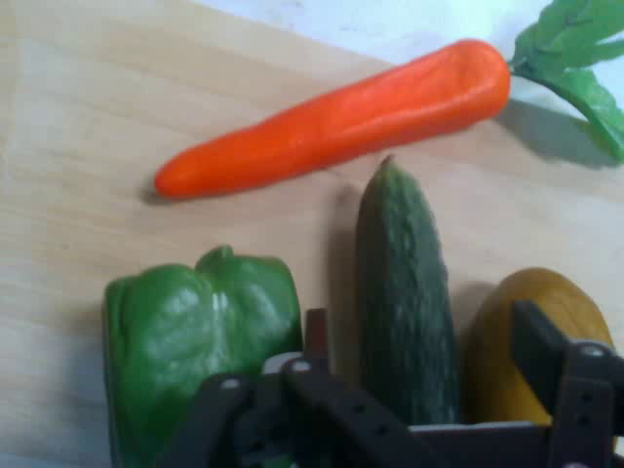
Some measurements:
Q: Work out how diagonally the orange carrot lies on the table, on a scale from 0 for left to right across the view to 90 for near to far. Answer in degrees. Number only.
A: 21
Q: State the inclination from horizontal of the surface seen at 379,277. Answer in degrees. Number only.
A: 69
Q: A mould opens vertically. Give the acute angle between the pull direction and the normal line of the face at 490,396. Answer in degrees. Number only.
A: 88
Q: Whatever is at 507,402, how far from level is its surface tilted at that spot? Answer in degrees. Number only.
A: 67
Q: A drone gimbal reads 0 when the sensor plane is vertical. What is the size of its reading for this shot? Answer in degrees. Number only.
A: 68
